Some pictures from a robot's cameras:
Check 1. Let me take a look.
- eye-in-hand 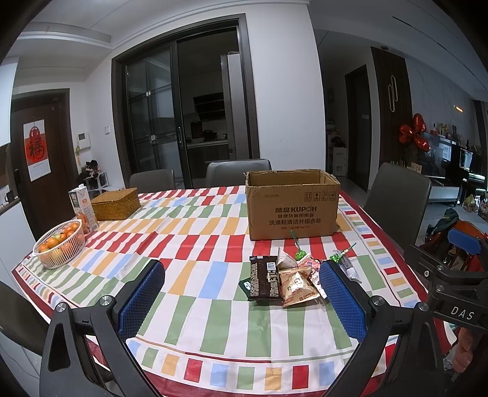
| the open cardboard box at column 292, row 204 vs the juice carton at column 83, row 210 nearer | The open cardboard box. |
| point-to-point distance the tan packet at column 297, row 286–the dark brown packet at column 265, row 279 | 61 millimetres. |
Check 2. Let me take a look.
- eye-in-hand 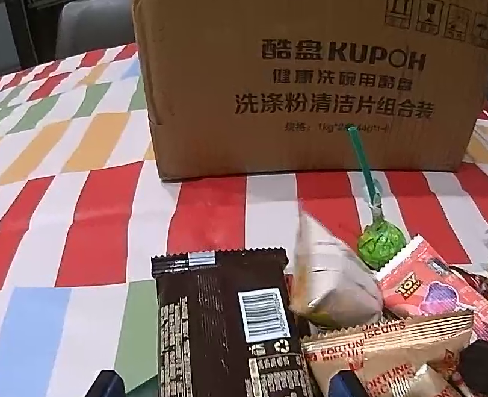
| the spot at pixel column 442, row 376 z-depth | 100 millimetres. |
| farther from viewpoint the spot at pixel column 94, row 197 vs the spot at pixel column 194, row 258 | The spot at pixel column 94, row 197. |
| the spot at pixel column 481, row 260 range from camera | 189 millimetres. |
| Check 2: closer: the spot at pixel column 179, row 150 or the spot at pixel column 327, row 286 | The spot at pixel column 327, row 286. |
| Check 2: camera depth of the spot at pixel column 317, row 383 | 114 millimetres. |
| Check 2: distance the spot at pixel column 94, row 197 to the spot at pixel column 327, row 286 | 176 millimetres. |
